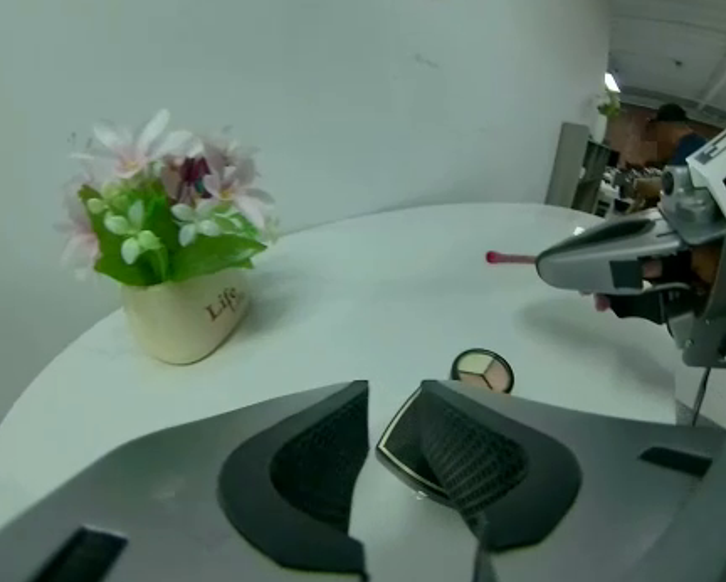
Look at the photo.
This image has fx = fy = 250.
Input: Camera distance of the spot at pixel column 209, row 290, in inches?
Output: 8.1 in or so.
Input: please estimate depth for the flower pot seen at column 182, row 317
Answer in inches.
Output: Maybe 7.5 in.
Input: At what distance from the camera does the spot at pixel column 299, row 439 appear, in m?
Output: Around 0.069 m.
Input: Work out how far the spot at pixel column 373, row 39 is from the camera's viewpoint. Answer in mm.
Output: Around 310 mm.
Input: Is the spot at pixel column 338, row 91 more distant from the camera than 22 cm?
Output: yes
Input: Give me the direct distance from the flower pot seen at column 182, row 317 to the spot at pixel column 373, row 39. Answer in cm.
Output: approx 48.8 cm
